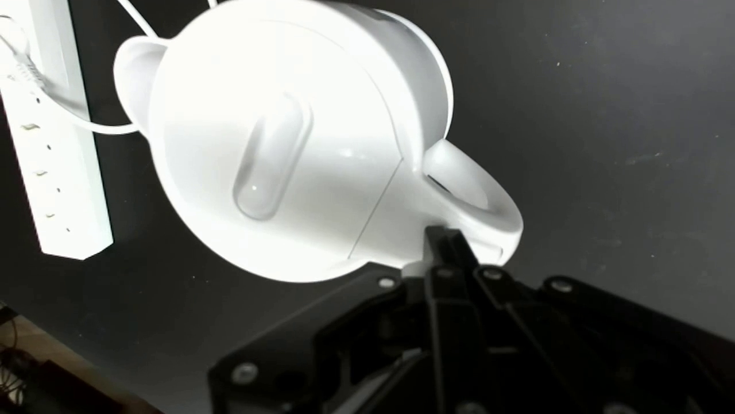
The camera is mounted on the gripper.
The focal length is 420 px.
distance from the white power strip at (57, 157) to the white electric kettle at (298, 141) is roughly 13.5 inches
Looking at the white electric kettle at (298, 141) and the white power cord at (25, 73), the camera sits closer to the white electric kettle.
